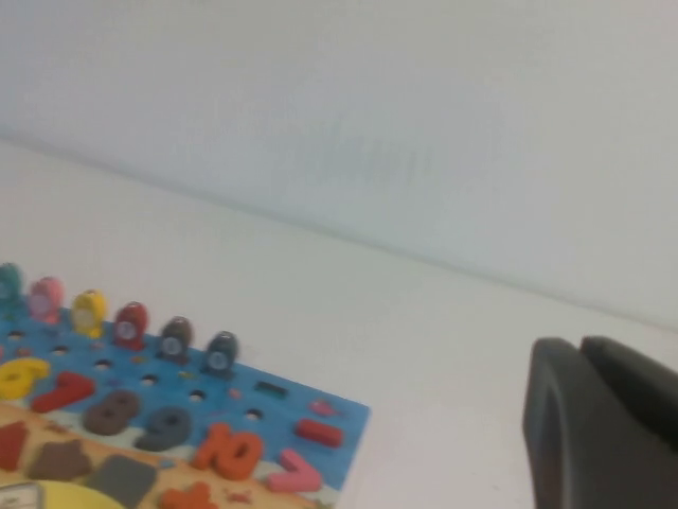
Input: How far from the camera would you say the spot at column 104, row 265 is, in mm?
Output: 605 millimeters.
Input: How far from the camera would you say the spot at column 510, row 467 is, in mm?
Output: 456 millimeters.
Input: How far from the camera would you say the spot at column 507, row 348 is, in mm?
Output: 610 millimeters.
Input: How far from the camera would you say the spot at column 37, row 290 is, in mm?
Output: 492 millimeters.
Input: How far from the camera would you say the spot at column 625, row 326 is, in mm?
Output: 701 millimeters.
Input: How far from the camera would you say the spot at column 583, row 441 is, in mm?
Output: 79 millimeters.
